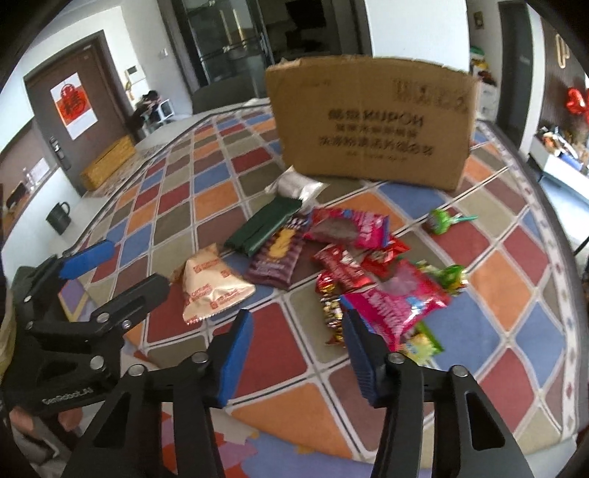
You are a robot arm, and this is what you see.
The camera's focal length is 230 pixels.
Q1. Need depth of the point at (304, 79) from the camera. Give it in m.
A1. Approximately 0.180 meters

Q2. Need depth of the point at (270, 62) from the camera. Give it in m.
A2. Approximately 1.199 meters

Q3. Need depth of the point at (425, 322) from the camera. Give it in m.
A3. Approximately 0.152 meters

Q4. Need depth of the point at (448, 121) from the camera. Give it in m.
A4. Approximately 0.162 meters

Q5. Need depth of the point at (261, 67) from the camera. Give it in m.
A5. Approximately 1.267 meters

